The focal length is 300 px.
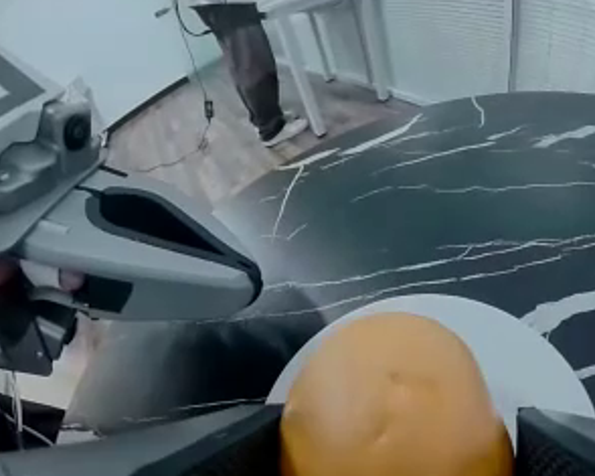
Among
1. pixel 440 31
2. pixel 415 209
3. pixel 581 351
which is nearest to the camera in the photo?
pixel 581 351

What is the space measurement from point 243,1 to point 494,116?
1.671 meters

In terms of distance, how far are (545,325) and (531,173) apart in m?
0.120

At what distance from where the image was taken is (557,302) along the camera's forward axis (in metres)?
0.115

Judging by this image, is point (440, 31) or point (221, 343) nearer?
point (221, 343)

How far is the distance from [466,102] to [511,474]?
12.31 inches

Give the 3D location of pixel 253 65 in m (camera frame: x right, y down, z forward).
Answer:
(-0.269, -0.901, 1.590)

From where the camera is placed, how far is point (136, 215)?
167mm

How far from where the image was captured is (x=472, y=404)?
0.191 ft

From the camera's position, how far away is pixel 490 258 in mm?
149

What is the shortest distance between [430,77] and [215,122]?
174.6 centimetres

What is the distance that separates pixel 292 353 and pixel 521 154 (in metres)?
0.216

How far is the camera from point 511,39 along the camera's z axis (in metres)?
0.889

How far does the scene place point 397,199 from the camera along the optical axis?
0.689 feet

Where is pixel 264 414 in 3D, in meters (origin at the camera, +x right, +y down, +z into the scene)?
(-0.011, 0.048, 0.080)

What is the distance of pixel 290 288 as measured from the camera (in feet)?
0.654

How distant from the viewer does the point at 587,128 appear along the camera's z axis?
0.576 ft

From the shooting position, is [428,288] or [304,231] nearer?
[428,288]

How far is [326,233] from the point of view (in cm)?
21.7

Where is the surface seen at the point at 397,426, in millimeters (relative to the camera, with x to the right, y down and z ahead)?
(19, 41, 57)

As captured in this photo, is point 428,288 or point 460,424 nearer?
point 460,424

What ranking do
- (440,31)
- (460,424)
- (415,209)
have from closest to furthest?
(460,424), (415,209), (440,31)

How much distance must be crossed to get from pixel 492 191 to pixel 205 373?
0.732ft
